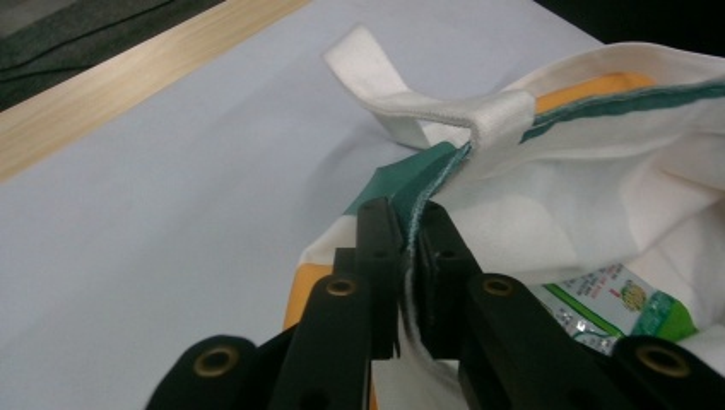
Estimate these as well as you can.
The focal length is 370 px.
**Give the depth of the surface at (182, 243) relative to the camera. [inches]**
8.6 in

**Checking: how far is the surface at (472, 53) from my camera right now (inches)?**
13.0 in

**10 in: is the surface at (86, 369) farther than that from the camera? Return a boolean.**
false

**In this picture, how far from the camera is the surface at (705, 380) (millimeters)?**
51 mm

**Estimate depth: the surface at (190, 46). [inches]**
12.2 in

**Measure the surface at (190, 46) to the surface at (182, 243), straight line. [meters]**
0.184 m

